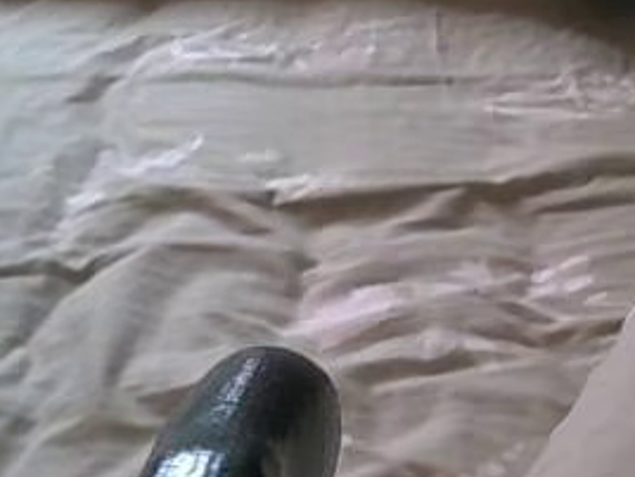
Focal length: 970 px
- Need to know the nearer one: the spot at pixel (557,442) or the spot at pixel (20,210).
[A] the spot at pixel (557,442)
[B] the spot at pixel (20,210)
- A
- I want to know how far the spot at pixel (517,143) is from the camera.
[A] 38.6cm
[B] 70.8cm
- B
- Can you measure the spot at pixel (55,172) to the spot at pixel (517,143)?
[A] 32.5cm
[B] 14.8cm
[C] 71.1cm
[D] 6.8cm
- A
